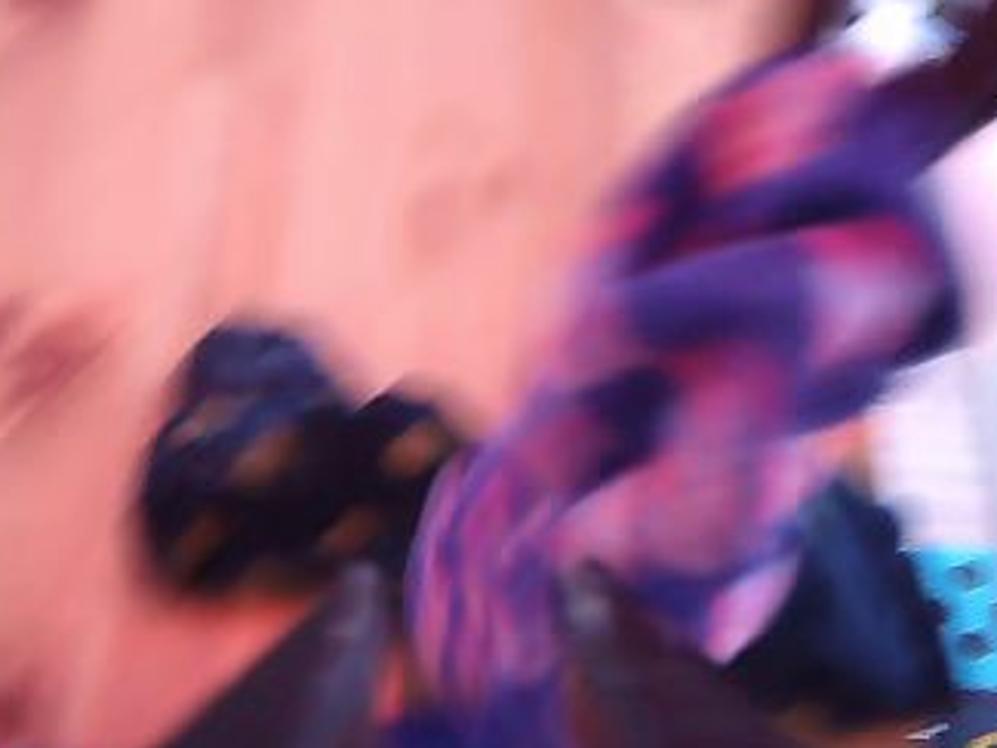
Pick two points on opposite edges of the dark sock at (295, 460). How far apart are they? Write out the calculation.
Real size ≈ 7.6 cm
Opposite edges: (233, 589), (334, 381)
Size in the image = √((334 − 233)² + (589 − 381)²) = 231 px
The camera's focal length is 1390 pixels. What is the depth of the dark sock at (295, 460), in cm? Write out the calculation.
Distance from the camera = focal length × real size ÷ size in the image = 1390 × 7.6 ÷ 231 = 45.7 cm
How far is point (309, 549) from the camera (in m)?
0.451
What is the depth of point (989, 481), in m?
0.485
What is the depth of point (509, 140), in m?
0.574
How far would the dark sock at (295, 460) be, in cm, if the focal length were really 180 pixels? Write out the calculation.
Distance from the camera = focal length × real size ÷ size in the image = 180 × 7.6 ÷ 231 = 5.9 cm
